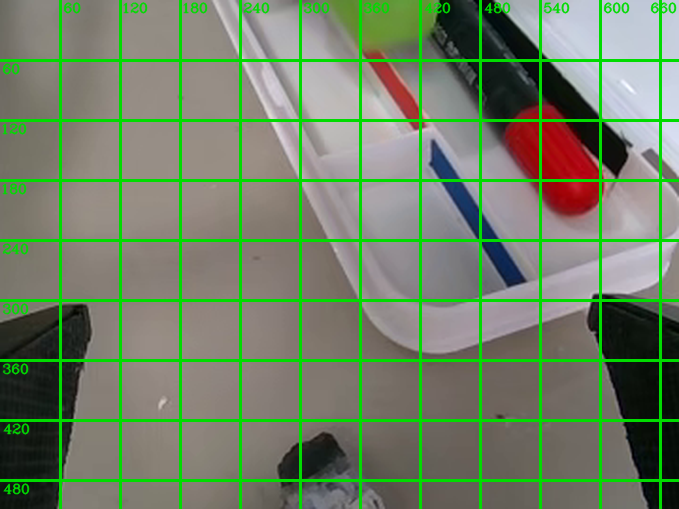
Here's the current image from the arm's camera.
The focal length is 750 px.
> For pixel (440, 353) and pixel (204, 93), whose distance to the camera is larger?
pixel (204, 93)
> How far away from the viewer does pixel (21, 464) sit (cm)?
7.4
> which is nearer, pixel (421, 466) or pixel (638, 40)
pixel (421, 466)
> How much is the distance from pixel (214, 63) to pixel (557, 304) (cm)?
15.7
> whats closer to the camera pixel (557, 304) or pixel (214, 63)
pixel (557, 304)
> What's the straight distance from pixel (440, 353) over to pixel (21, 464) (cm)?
14.0
